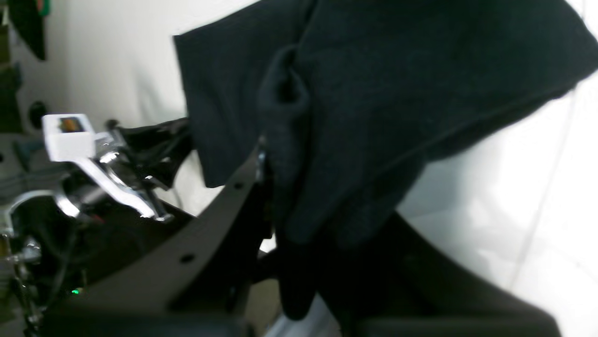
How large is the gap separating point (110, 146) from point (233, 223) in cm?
30.4

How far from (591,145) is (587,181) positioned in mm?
22

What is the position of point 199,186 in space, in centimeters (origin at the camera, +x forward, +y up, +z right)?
(38.9, -2.7, -15.2)

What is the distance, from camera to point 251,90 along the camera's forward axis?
0.243m

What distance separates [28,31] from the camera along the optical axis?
58.0cm

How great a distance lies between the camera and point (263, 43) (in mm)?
222

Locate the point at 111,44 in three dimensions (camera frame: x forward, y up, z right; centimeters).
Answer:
(40.7, 20.0, -30.1)

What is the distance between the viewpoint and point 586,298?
0.168m

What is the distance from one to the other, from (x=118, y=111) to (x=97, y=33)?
0.420 ft

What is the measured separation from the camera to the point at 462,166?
18.5cm

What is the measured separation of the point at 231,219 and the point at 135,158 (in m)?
0.288

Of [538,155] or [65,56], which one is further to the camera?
[65,56]

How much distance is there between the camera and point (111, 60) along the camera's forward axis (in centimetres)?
42.3

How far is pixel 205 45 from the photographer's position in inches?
10.04

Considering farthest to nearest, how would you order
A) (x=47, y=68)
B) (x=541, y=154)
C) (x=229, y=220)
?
1. (x=47, y=68)
2. (x=541, y=154)
3. (x=229, y=220)

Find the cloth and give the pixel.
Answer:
(397,94)

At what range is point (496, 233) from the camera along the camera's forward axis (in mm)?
186

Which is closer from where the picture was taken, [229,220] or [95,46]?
[229,220]
